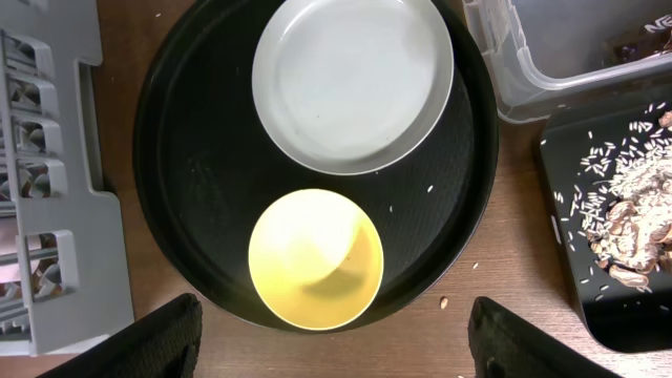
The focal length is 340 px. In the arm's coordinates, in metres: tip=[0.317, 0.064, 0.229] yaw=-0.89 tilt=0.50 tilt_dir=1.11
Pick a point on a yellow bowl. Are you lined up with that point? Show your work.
Yellow bowl: pixel (316, 247)
Going straight down, the gripper lands at: (389, 231)
Offset right in the image ≈ -0.067 m
Offset up in the image ≈ -0.016 m
Image right, in the arm's axes = (cos(yaw), sin(yaw)) = (cos(-0.89), sin(-0.89)) = (0.629, -0.777)
Image up, in the arm's axes = (-sin(yaw), cos(yaw)) = (0.777, 0.629)
Move = offset right × image right + offset up × image up = -0.067 × (0.629, -0.777) + (-0.016) × (0.777, 0.629) = (-0.055, 0.042) m
Target = tip + move = (0.317, 0.064) + (-0.055, 0.042) = (0.262, 0.106) m
Length of the move = √((-0.055)² + 0.042²) = 0.069 m
Lined up (within 0.02 m)? 0.069 ≥ 0.02, so no
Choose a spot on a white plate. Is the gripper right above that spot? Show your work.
White plate: pixel (353, 67)
Going straight down, the gripper lands at: (389, 231)
Offset right in the image ≈ -0.033 m
Offset up in the image ≈ 0.156 m
Image right, in the arm's axes = (cos(yaw), sin(yaw)) = (cos(-0.89), sin(-0.89)) = (0.629, -0.777)
Image up, in the arm's axes = (-sin(yaw), cos(yaw)) = (0.777, 0.629)
Move = offset right × image right + offset up × image up = -0.033 × (0.629, -0.777) + 0.156 × (0.777, 0.629) = (0.100, 0.124) m
Target = tip + move = (0.317, 0.064) + (0.100, 0.124) = (0.417, 0.188) m
Length of the move = √(0.100² + 0.124²) = 0.159 m
Lined up (within 0.02 m)? 0.159 ≥ 0.02, so no
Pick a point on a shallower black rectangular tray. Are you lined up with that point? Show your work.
Shallower black rectangular tray: pixel (626, 315)
Going straight down, the gripper lands at: (389, 231)
Offset right in the image ≈ 0.193 m
Offset up in the image ≈ -0.064 m
Image right, in the arm's axes = (cos(yaw), sin(yaw)) = (cos(-0.89), sin(-0.89)) = (0.629, -0.777)
Image up, in the arm's axes = (-sin(yaw), cos(yaw)) = (0.777, 0.629)
Move = offset right × image right + offset up × image up = 0.193 × (0.629, -0.777) + (-0.064) × (0.777, 0.629) = (0.072, -0.190) m
Target = tip + move = (0.317, 0.064) + (0.072, -0.190) = (0.389, -0.126) m
Length of the move = √(0.072² + (-0.190)²) = 0.203 m
Lined up (within 0.02 m)? 0.203 ≥ 0.02, so no
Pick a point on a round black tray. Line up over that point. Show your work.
Round black tray: pixel (215, 172)
Going straight down, the gripper lands at: (389, 231)
Offset right in the image ≈ -0.182 m
Offset up in the image ≈ 0.056 m
Image right, in the arm's axes = (cos(yaw), sin(yaw)) = (cos(-0.89), sin(-0.89)) = (0.629, -0.777)
Image up, in the arm's axes = (-sin(yaw), cos(yaw)) = (0.777, 0.629)
Move = offset right × image right + offset up × image up = -0.182 × (0.629, -0.777) + 0.056 × (0.777, 0.629) = (-0.071, 0.177) m
Target = tip + move = (0.317, 0.064) + (-0.071, 0.177) = (0.246, 0.241) m
Length of the move = √((-0.071)² + 0.177²) = 0.191 m
Already lined up (within 0.02 m)? 0.191 ≥ 0.02, so no
